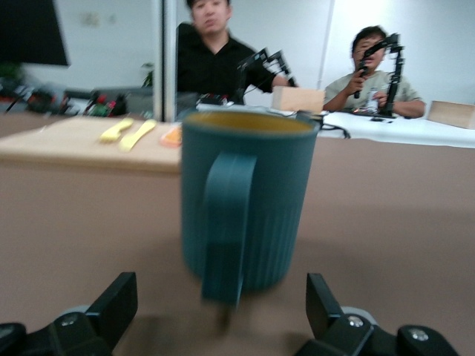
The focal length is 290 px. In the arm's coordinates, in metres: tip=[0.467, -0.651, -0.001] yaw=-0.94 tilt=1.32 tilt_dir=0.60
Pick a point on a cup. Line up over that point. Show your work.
Cup: at (247, 204)
Where the gripper would land: (221, 289)
Gap right in the picture ~ 0.008 m
Gap up in the picture ~ -0.022 m, after correcting for the viewing angle (in raw pixels, the point is above the landing spot)
Picture right, in the arm's axes = (cos(yaw), sin(yaw)) = (cos(-0.94), sin(-0.94)) = (0.590, -0.808)
Picture up, in the arm's axes = (-sin(yaw), cos(yaw)) = (0.808, 0.590)
Move = gap right * picture right + gap up * picture up = 0.008 * (0.590, -0.808) + (-0.022) * (0.808, 0.590) = (-0.013, -0.019) m
New position = tip + move = (0.467, -0.651) + (-0.013, -0.019) = (0.454, -0.670) m
Length of the move = sqrt((-0.013)**2 + (-0.019)**2) = 0.023 m
Lined up before moving (within 0.02 m)? 0.023 >= 0.02, so no
